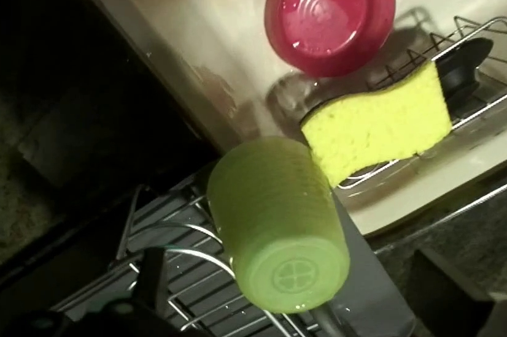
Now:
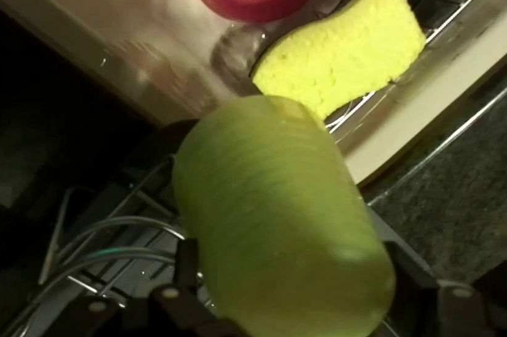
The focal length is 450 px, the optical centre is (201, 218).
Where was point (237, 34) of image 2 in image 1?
[293, 79]
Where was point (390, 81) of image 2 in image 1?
[415, 153]
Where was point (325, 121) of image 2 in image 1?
[352, 174]
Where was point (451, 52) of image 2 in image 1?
[471, 142]
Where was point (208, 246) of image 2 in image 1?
moved
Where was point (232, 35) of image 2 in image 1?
[289, 78]
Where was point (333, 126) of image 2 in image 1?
[357, 180]
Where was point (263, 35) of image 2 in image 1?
[315, 84]
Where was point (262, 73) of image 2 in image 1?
[310, 125]
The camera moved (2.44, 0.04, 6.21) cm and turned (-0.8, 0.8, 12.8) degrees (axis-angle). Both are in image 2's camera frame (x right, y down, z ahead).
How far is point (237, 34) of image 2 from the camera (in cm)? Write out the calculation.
In image 1: (293, 79)
Lens distortion: small
Corrected for the turn = (293, 79) rotated by (0.8, -0.8, -12.8) degrees = (253, 56)
Shift in y = 56 - 34 = 22 px
Pixels from centre = 56 - 218 = -162 px
Depth = (focal length * move down - pixels from centre * move ahead) / shift = (450 * 0.04 - (-162) * 6.21) / 22 = (18 - (-1006.02)) / 22 = 1024.02 / 22 = 46.5 cm
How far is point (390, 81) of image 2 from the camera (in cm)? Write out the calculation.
In image 1: (415, 153)
Lens distortion: small
Corrected for the turn = (415, 153) rotated by (0.8, -0.8, -12.8) degrees = (388, 102)
Shift in y = 102 - 81 = 21 px
Pixels from centre = 102 - 218 = -116 px
Depth = (focal length * move down - pixels from centre * move ahead) / shift = (450 * 0.04 - (-116) * 6.21) / 21 = (18 - (-720.36)) / 21 = 738.36 / 21 = 35.2 cm
